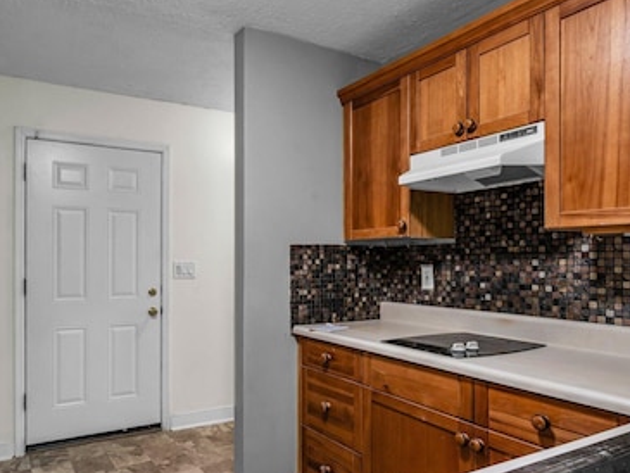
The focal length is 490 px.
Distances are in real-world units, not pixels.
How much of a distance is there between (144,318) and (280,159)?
5.25ft

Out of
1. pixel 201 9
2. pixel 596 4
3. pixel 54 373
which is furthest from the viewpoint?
pixel 54 373

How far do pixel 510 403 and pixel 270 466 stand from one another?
1317mm

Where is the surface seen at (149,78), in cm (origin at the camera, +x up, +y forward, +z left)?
(99, 304, 106)

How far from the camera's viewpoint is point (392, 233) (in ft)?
8.07

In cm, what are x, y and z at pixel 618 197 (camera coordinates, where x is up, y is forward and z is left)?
(11, 169, -92)

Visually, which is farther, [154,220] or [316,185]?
[154,220]

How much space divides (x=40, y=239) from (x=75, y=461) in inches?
54.6

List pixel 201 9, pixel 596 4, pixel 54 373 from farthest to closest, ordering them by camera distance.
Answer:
pixel 54 373
pixel 201 9
pixel 596 4

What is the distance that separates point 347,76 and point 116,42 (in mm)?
1265

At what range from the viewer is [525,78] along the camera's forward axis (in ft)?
6.40

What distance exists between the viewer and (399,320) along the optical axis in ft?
9.24

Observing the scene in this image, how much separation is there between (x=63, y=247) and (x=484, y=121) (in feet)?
8.29

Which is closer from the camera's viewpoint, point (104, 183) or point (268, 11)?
point (268, 11)

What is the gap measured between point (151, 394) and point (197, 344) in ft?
1.57

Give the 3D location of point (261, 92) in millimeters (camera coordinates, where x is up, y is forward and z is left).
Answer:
(713, 2482, 282)

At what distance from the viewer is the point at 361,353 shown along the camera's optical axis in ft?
7.03

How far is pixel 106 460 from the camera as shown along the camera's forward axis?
2770mm

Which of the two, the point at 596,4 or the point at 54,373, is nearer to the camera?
the point at 596,4

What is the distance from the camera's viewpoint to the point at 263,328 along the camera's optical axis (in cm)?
242

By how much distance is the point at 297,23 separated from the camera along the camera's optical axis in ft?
8.06

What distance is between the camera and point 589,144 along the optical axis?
176cm

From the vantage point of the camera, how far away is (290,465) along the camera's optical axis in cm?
249
